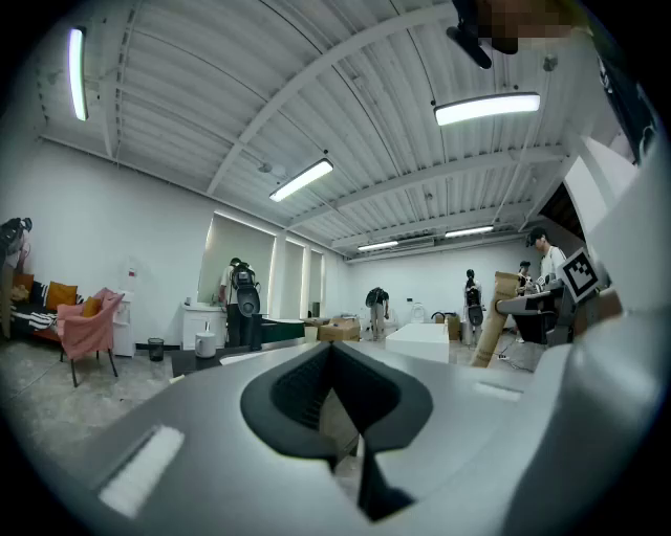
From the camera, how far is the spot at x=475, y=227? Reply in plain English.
In this image, the depth of the spot at x=475, y=227 is roughly 286 cm.
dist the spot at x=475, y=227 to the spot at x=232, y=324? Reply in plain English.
The spot at x=475, y=227 and the spot at x=232, y=324 sit about 517 cm from each other.
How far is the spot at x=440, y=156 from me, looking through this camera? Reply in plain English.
The spot at x=440, y=156 is at a depth of 172 cm.
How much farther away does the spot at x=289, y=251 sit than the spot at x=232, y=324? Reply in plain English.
From the viewpoint, the spot at x=289, y=251 is farther than the spot at x=232, y=324 by approximately 210 cm.
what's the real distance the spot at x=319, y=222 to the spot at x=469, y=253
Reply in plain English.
The distance separating the spot at x=319, y=222 and the spot at x=469, y=253 is roughly 452 cm.
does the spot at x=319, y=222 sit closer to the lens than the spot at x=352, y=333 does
no
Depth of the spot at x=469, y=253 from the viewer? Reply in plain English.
From the viewpoint of this photo, the spot at x=469, y=253 is 391 cm away.
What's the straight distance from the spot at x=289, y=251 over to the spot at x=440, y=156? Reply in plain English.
The straight-line distance between the spot at x=289, y=251 and the spot at x=440, y=156 is 384 cm.
